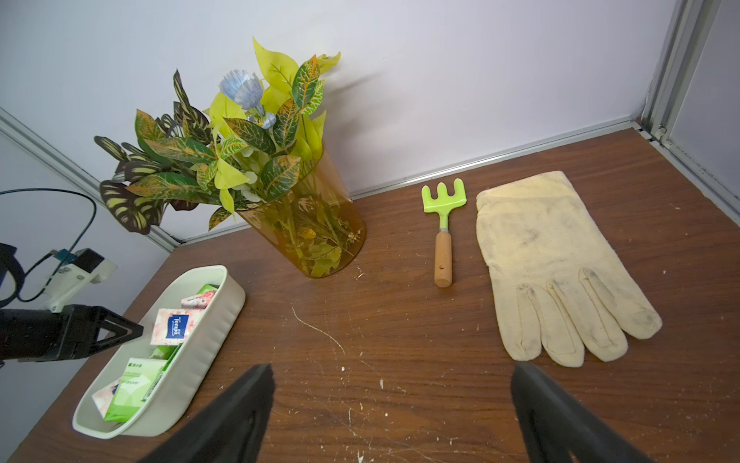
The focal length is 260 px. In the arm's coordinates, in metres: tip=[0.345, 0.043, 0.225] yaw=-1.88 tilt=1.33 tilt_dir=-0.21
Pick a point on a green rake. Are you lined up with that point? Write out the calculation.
Green rake: pixel (444, 224)
Where the gripper would land if lowered vertically: below the image
Offset right in the image ≈ 0.023 m
Offset up in the image ≈ 0.282 m
Image right, in the arm's axes = (cos(yaw), sin(yaw)) = (cos(-1.88), sin(-1.88)) = (-0.304, -0.953)
Image up, in the arm's axes = (-sin(yaw), cos(yaw)) = (0.953, -0.304)
Move = offset right × image right + offset up × image up = 0.023 × (-0.304, -0.953) + 0.282 × (0.953, -0.304) = (0.262, -0.108) m
New position = tip + move = (0.345, 0.043) + (0.262, -0.108) = (0.607, -0.065) m
Length of the move = √(0.262² + (-0.108)²) = 0.283 m
Lined up (within 0.02 m)? 0.283 ≥ 0.02, so no
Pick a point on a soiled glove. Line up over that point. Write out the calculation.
Soiled glove: pixel (552, 265)
Where the gripper would land if lowered vertically: below the image
Offset right in the image ≈ 0.130 m
Offset up in the image ≈ 0.169 m
Image right, in the arm's axes = (cos(yaw), sin(yaw)) = (cos(-1.88), sin(-1.88)) = (-0.304, -0.953)
Image up, in the arm's axes = (-sin(yaw), cos(yaw)) = (0.953, -0.304)
Move = offset right × image right + offset up × image up = 0.130 × (-0.304, -0.953) + 0.169 × (0.953, -0.304) = (0.122, -0.175) m
New position = tip + move = (0.345, 0.043) + (0.122, -0.175) = (0.467, -0.132) m
Length of the move = √(0.122² + (-0.175)²) = 0.213 m
Lined up to begin with (within 0.02 m)? 0.213 ≥ 0.02, so no
